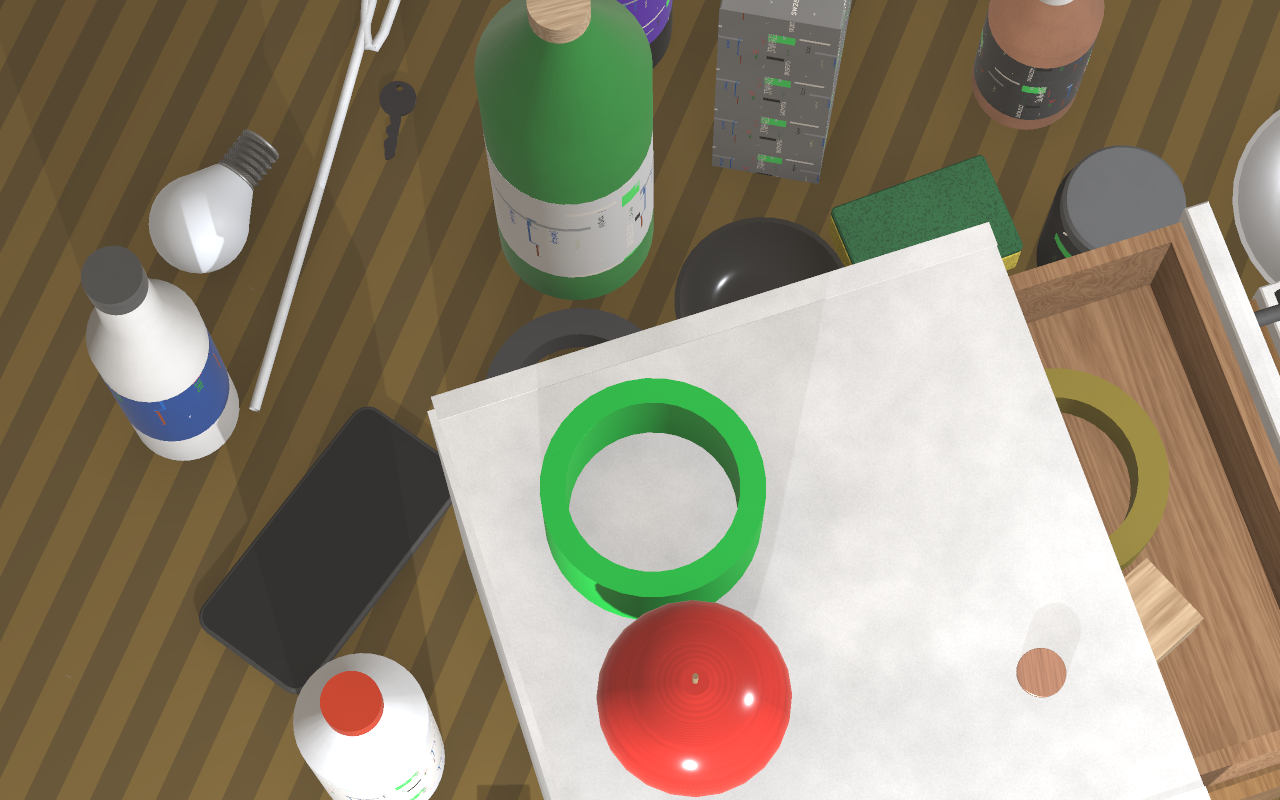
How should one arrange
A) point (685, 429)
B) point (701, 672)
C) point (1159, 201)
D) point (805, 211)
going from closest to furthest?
point (701, 672), point (685, 429), point (1159, 201), point (805, 211)

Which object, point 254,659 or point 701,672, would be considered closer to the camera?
point 701,672

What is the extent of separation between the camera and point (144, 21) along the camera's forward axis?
1705mm

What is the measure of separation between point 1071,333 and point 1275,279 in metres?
0.243

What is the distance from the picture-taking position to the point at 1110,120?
168.4cm

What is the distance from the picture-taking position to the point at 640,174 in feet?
4.996

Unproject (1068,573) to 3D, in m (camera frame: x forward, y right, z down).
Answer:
(1.310, 0.192, 0.078)

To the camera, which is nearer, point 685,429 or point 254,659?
point 685,429

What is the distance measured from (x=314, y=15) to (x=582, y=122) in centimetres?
33.9

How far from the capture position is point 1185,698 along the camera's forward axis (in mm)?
1385

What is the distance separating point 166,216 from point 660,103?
11.45 inches

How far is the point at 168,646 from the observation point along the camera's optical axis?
1600 millimetres

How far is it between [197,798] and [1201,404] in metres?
0.574

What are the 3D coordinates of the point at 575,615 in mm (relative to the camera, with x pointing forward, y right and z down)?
(1306, -29, 96)

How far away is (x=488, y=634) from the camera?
5.252 ft

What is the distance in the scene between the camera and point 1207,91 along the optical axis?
168.9cm

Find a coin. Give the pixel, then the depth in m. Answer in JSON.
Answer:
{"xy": [1041, 672], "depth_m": 1.295}

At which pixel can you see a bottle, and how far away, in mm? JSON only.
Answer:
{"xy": [368, 731], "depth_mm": 1430}

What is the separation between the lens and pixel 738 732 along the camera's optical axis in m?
1.220
